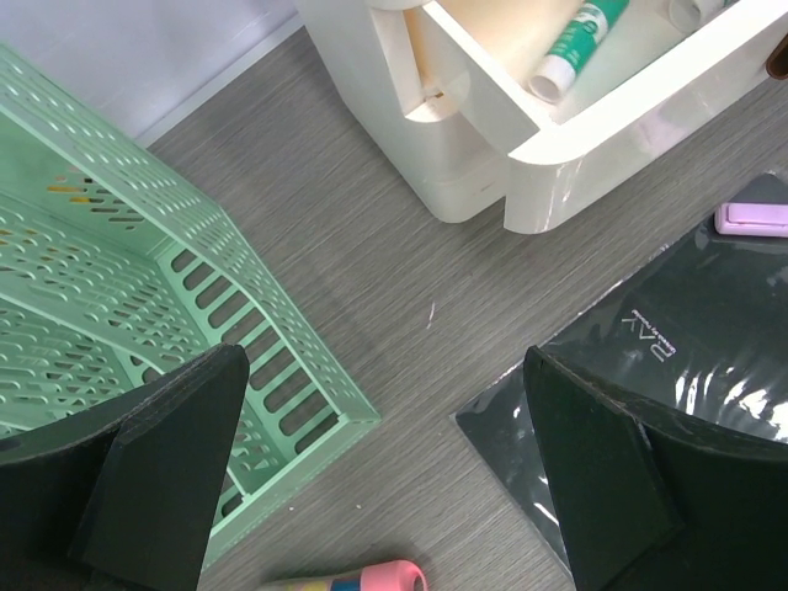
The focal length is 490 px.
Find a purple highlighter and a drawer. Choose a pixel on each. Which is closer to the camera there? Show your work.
Purple highlighter: at (736, 218), depth ≈ 34.5 cm
Drawer: at (655, 83), depth ≈ 17.0 cm
Compare the depths: 17.0 < 34.5
Closer: drawer
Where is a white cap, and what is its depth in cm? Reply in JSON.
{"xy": [554, 79], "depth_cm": 24.0}
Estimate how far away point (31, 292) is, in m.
0.268
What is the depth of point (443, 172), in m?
0.322
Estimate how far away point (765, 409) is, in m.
0.326
